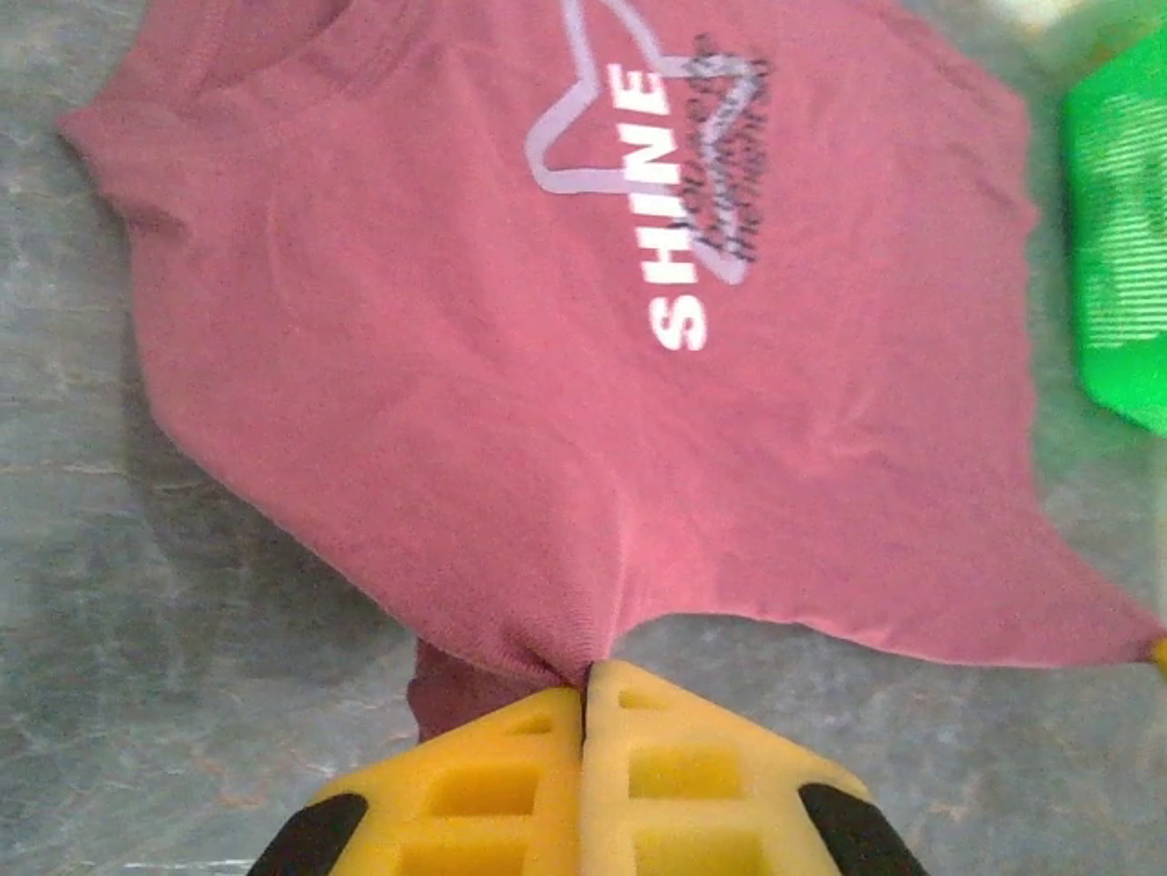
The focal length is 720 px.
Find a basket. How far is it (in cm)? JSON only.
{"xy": [1122, 256], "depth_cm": 58.1}
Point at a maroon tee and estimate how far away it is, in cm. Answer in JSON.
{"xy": [511, 365], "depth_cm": 26.9}
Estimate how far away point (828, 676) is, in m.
0.380
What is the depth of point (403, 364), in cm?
23.7
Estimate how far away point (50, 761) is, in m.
0.197
